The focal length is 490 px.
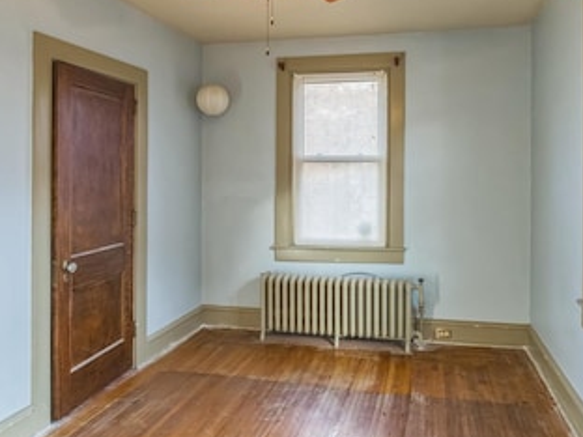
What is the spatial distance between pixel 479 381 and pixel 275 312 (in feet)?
5.45

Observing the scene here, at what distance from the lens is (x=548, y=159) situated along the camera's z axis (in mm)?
3136

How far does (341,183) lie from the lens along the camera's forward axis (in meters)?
4.17

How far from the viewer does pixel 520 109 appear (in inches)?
145

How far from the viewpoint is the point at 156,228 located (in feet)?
12.5

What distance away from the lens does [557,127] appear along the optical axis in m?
2.87

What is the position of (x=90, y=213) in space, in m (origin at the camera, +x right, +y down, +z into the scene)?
(-1.21, -0.05, 3.12)

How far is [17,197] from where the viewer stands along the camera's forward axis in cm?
260

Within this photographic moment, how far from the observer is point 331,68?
4.04 meters

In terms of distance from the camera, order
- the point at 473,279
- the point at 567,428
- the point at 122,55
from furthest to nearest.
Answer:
1. the point at 473,279
2. the point at 122,55
3. the point at 567,428

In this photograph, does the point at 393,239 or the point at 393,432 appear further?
the point at 393,239

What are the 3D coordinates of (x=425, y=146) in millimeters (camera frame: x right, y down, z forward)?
(1105, -600, 3902)

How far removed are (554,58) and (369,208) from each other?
1815 millimetres

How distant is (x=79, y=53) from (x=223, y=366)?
2.29 metres

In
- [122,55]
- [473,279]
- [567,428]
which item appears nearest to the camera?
[567,428]

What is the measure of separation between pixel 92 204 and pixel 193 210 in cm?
129

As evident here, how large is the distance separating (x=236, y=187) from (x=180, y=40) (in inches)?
52.1

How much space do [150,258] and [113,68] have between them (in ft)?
4.54

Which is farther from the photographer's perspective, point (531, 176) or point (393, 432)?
point (531, 176)

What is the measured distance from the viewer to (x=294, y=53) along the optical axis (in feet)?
13.5

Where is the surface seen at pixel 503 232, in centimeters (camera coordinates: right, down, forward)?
(171, 10, 383)

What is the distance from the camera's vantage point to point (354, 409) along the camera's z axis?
2961 millimetres

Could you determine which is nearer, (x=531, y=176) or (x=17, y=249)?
(x=17, y=249)
